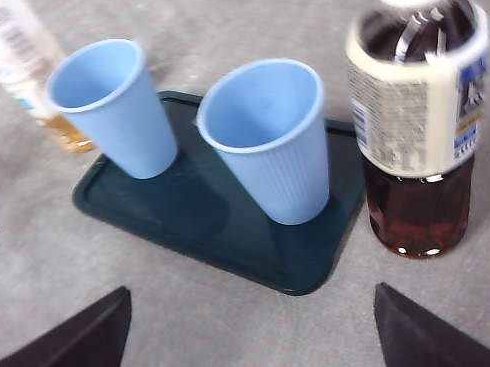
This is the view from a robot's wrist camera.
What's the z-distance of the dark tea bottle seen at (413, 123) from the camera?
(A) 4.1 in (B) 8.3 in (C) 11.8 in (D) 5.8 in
B
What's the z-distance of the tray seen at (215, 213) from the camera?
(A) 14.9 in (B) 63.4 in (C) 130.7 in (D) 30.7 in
A
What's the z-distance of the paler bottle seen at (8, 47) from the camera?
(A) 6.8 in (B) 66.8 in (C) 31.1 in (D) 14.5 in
D
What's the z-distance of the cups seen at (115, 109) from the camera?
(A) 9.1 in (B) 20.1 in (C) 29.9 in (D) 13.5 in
D
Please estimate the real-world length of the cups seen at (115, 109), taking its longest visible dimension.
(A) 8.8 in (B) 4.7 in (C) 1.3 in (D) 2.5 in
B
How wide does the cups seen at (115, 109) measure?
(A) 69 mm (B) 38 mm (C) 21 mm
A
